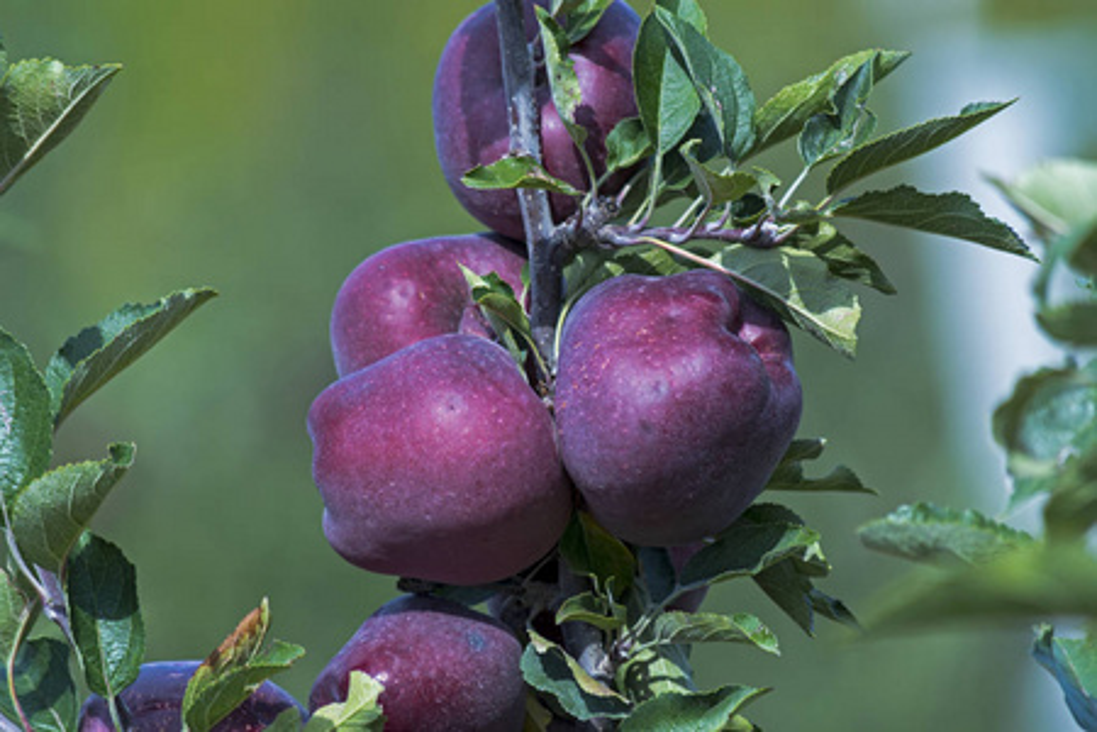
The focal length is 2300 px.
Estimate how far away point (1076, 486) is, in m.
0.448
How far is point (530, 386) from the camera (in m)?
0.690
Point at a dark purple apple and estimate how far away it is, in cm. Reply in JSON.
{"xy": [674, 403], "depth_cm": 65.4}
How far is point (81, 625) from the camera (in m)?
0.666
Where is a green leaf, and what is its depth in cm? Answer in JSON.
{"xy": [932, 215], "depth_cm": 66.3}
